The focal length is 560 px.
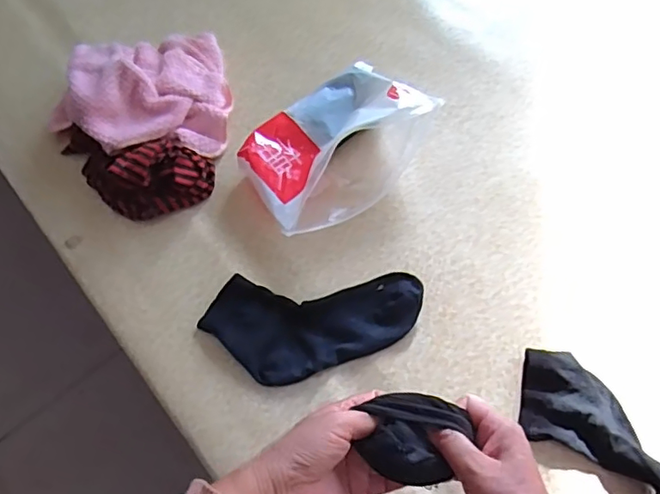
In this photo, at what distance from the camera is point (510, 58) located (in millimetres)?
791

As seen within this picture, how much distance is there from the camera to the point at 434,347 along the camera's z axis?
2.019 ft

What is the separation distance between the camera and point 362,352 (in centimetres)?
61.5

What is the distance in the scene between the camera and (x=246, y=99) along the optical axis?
2.568 ft

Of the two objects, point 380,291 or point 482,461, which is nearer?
point 482,461

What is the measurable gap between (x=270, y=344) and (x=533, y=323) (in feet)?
0.958

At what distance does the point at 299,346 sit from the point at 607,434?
0.323 meters

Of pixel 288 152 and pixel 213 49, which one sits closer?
pixel 288 152

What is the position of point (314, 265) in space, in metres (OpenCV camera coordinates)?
(-0.018, 0.022, 0.662)

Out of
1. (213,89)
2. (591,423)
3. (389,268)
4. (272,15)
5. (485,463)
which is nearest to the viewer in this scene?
(485,463)

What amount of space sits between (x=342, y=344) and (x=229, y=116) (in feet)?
1.160

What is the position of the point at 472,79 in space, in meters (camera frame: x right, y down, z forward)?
(0.199, -0.234, 0.784)

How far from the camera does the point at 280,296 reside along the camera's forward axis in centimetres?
64.1

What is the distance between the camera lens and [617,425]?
0.561 meters

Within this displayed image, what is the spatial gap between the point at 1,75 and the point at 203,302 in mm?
477

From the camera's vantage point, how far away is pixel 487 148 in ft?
2.412

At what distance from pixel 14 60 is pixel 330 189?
20.22 inches

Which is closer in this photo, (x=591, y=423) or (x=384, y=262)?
(x=591, y=423)

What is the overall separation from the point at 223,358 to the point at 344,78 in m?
0.383

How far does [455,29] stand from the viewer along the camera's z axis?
0.824 meters

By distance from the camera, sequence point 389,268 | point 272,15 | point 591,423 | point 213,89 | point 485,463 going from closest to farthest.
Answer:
point 485,463, point 591,423, point 389,268, point 213,89, point 272,15

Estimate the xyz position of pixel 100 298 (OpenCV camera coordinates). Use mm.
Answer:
(-268, 60, 657)

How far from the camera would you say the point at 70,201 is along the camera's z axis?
72.1 cm
